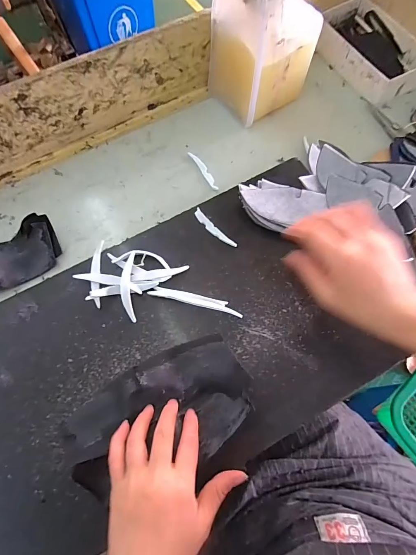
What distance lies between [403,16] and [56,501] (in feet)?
2.705

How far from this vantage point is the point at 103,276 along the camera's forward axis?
1.235 feet

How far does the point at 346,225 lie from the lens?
269 millimetres

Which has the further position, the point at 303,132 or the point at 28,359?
the point at 303,132

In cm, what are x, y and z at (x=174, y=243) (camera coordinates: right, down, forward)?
(-4.5, -4.4, 39.3)

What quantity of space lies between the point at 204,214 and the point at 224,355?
0.633 feet

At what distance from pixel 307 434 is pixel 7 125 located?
59.8 centimetres

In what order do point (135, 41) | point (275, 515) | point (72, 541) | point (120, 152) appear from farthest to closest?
1. point (120, 152)
2. point (135, 41)
3. point (275, 515)
4. point (72, 541)

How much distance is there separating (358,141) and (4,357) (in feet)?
1.944

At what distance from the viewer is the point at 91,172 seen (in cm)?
47.6

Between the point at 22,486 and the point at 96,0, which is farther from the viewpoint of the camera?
the point at 96,0

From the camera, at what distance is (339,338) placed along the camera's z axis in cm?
34.5

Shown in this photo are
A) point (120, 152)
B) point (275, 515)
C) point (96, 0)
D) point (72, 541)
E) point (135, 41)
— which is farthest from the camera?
point (96, 0)

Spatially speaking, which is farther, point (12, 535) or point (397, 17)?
point (397, 17)

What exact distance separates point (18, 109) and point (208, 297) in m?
0.366

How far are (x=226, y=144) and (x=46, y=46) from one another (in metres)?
1.694

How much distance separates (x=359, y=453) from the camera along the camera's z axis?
0.390m

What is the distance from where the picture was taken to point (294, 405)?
0.320 m

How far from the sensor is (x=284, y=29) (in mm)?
398

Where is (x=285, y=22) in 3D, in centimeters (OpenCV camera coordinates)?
(9.9, -32.5, 39.7)

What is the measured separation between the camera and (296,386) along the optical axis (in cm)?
32.6

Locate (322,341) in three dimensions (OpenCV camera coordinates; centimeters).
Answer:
(13.3, 7.5, 34.5)

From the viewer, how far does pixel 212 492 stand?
26.1 centimetres
